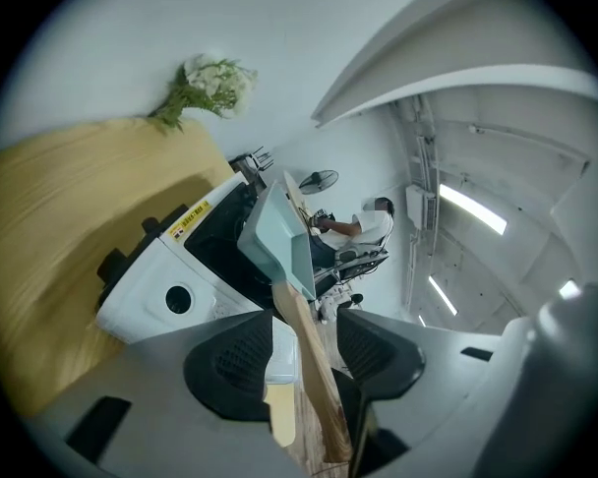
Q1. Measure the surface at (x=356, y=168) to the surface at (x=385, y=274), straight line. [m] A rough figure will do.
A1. 3.5 m

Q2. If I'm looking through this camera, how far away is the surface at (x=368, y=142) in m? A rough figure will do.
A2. 2.3 m

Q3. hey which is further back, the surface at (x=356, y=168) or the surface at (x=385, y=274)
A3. the surface at (x=385, y=274)

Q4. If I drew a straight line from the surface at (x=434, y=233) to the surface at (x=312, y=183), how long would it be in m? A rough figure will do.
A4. 2.8 m

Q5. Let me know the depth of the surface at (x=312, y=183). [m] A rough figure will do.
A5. 2.5 m

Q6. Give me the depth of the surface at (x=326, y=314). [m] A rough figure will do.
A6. 2.6 m

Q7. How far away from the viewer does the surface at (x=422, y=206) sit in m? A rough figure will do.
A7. 2.4 m

